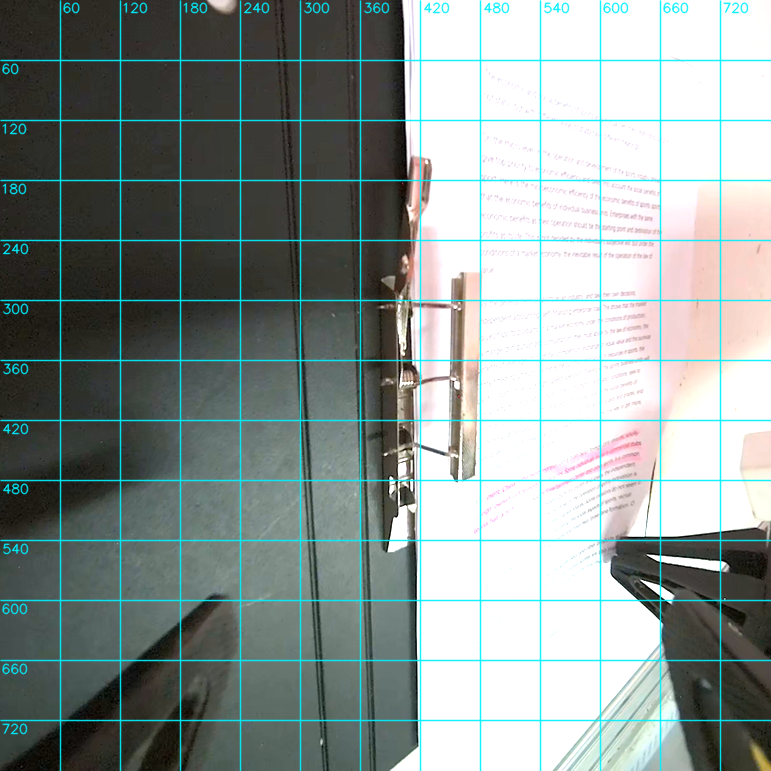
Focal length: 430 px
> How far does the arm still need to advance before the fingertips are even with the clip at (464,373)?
roughly 70 mm
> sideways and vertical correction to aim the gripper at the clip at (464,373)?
right: 9 mm, up: 24 mm
